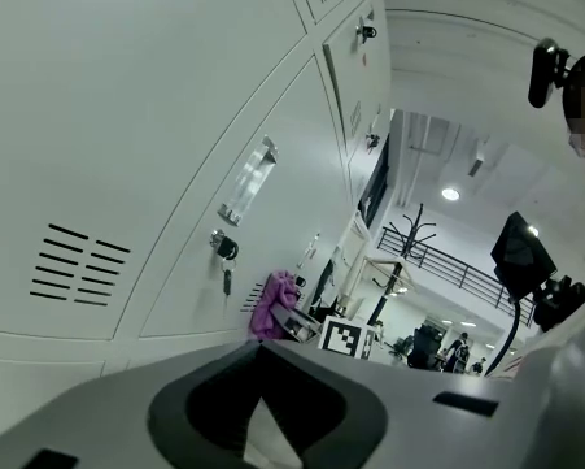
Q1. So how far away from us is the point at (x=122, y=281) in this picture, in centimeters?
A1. 12.7 centimeters.

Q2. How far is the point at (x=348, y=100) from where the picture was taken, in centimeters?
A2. 35.9 centimeters.

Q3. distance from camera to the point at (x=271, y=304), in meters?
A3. 0.378 meters.

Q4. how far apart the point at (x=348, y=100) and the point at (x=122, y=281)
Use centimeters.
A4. 46.6 centimeters.

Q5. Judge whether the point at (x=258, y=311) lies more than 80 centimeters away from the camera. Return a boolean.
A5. False

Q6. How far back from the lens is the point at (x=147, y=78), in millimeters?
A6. 90 millimeters.

